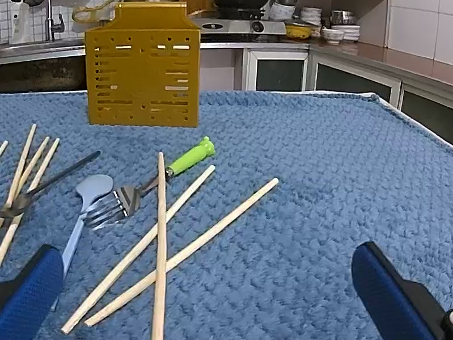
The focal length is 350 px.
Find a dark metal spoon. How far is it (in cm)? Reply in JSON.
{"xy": [46, 184], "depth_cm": 29.9}
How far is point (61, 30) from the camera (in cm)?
154.2
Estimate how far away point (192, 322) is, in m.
0.180
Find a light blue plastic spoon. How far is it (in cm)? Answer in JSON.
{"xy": [86, 204], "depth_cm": 27.7}
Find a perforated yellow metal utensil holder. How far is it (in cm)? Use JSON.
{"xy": [144, 74], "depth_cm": 44.2}
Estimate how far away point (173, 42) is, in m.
0.426
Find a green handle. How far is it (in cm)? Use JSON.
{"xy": [191, 155], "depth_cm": 35.9}
